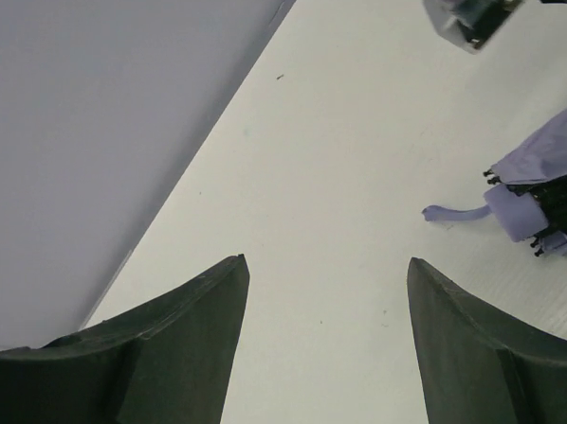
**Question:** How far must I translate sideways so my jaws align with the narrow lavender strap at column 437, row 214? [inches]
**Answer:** 3.4 in right.

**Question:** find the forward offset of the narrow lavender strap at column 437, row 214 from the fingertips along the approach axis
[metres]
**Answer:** 0.144 m.

